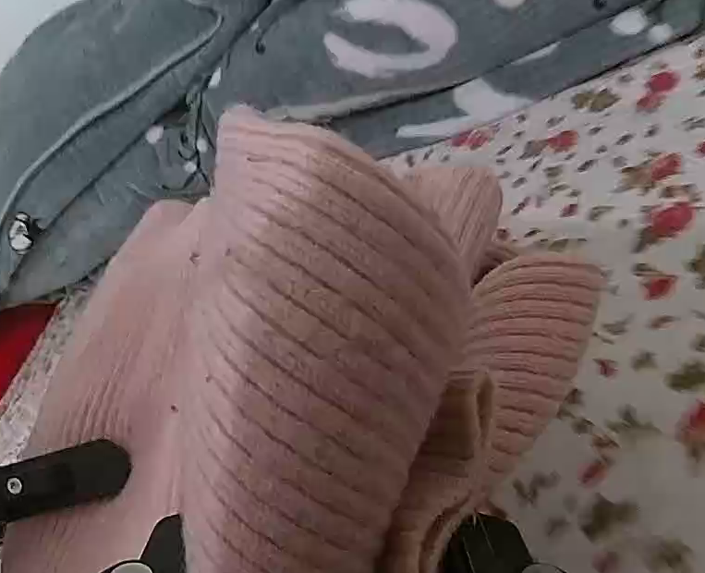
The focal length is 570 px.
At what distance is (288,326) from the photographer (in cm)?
6.7

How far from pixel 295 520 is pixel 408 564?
0.02m

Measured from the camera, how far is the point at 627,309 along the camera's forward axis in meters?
0.22

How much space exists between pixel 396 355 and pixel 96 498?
0.14m

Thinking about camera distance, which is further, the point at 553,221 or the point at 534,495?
the point at 553,221

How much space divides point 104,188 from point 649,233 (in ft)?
1.71

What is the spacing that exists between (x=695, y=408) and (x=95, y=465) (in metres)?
0.20

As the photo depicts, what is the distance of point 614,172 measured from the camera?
11.00 inches

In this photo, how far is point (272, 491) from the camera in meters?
0.07

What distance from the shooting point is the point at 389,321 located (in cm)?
7.0

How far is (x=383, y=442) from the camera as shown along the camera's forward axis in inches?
2.81

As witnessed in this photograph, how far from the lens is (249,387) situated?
2.64 inches

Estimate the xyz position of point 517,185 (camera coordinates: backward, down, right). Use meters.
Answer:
(-0.326, -0.061, 0.098)

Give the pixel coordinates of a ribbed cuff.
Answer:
(530,323)

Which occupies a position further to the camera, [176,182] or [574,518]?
[176,182]

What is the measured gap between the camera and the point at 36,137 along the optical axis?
0.56m

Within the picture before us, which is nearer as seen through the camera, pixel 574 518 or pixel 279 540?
pixel 279 540

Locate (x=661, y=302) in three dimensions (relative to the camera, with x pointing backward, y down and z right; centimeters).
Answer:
(-21.2, 0.5, 12.8)
